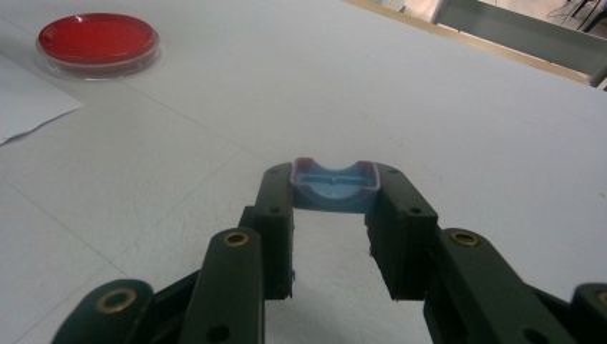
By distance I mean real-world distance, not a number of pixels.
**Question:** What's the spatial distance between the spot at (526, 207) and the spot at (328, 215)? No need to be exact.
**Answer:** Approximately 5 inches

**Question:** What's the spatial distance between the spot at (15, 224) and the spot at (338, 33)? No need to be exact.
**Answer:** Approximately 12 inches

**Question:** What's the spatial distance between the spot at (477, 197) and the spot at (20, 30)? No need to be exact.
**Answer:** Approximately 14 inches

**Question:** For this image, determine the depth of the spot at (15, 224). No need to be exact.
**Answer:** Approximately 5 inches

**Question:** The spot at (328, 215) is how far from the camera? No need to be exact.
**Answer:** Approximately 7 inches

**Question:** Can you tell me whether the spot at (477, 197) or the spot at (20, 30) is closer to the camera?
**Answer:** The spot at (477, 197)

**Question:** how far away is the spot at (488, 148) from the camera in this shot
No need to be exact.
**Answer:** Approximately 9 inches

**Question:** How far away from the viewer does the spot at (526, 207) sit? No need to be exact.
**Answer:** Approximately 8 inches

